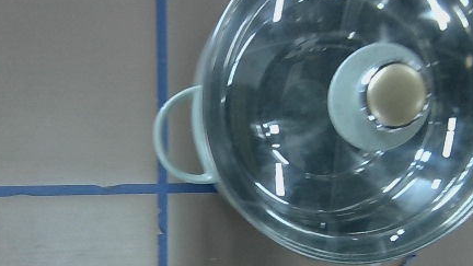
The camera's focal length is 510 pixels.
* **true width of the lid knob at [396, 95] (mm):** 36
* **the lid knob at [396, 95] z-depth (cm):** 30.8
